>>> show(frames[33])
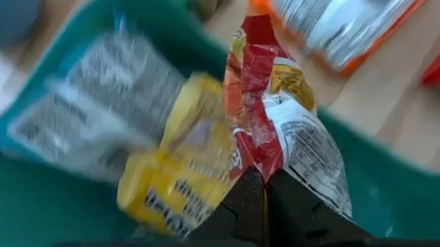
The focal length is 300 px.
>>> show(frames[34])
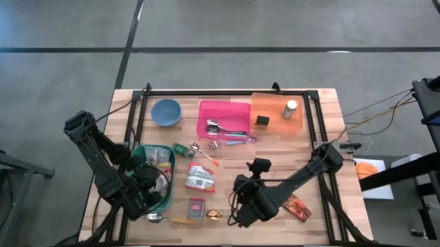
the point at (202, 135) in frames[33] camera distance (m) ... 0.226
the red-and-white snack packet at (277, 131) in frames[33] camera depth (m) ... 0.103
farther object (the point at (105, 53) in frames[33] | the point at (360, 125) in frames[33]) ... point at (360, 125) in frames[33]
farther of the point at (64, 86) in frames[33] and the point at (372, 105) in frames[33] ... point at (372, 105) in frames[33]
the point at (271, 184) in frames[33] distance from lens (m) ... 0.087
